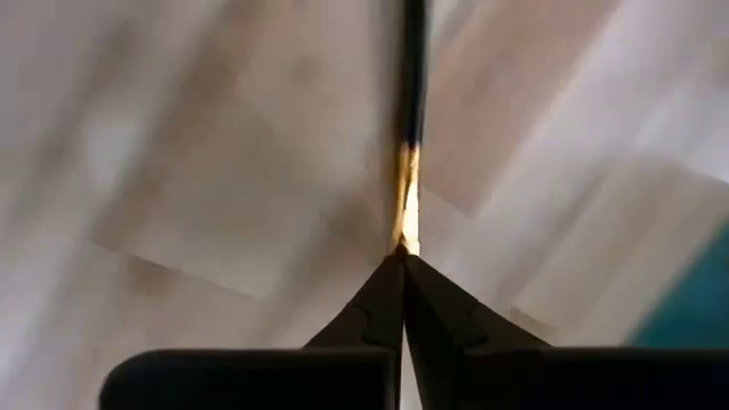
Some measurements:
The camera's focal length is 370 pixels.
- Depth ordering question: the spot at column 625, row 95 in front of the spot at column 279, row 113 relative to the camera? (yes/no)
= no
- The spot at column 317, row 309 and the spot at column 486, row 354: which is further from the camera?
= spot at column 317, row 309
- What is the depth value of the spot at column 179, row 267 (mm)? Number only.
= 88
- Find out if the spot at column 70, row 31 is farther than 35 mm from the camera
(yes/no)
= yes
- Please report the distance between the lens and the spot at column 518, row 43. [mm] Number only.
= 100
- how far apart the spot at column 486, row 354 and the spot at column 179, row 267
[mm] Number only.
= 73
- Let me check the distance from the spot at column 625, row 95 to the spot at column 518, row 43. [mm] Number only.
= 50
- I'm wondering how far the spot at column 70, row 31 is from the spot at column 317, row 309. [mm] Number only.
= 84
